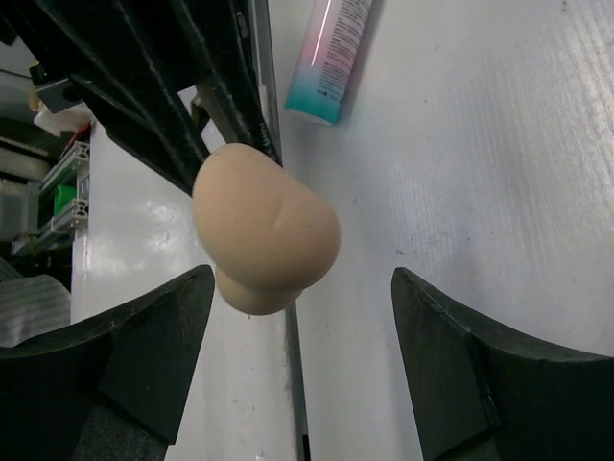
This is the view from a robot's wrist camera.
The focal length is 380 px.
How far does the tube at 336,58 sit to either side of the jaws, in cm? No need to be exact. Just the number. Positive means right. 2
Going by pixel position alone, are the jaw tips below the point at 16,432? nope
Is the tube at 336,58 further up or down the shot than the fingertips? up
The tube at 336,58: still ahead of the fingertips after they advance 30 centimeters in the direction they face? nope
